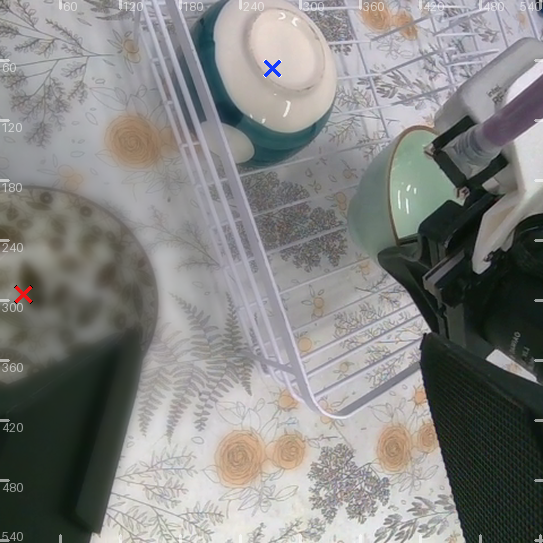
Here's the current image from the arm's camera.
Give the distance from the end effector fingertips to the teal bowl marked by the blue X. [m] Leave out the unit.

0.209

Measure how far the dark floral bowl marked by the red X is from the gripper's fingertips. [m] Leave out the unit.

0.193

